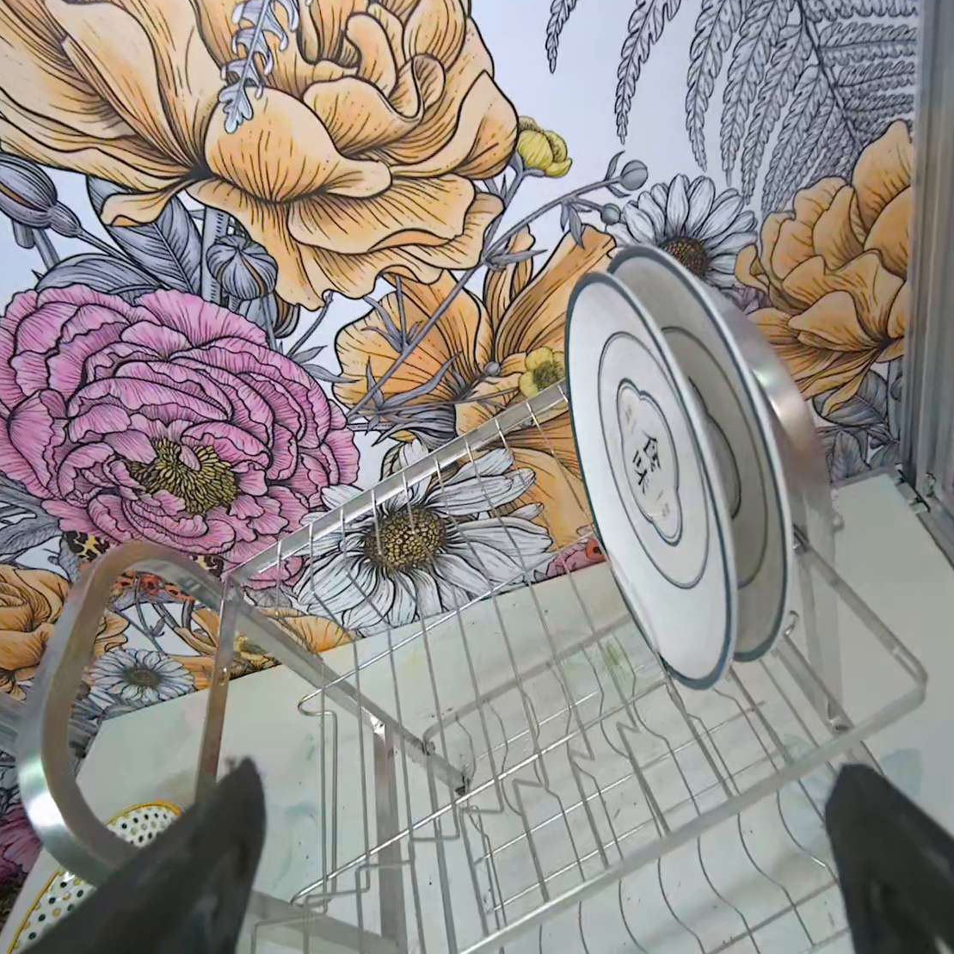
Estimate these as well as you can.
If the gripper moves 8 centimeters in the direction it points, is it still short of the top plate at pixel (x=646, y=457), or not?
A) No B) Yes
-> B
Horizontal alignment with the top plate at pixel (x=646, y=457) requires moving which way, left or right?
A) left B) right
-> B
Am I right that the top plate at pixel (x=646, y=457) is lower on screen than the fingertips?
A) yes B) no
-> B
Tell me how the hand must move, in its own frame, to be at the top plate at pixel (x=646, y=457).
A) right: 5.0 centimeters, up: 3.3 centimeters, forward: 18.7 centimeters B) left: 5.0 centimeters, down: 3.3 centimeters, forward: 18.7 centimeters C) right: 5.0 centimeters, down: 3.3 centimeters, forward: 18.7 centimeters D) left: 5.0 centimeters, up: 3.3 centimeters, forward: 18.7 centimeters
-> C
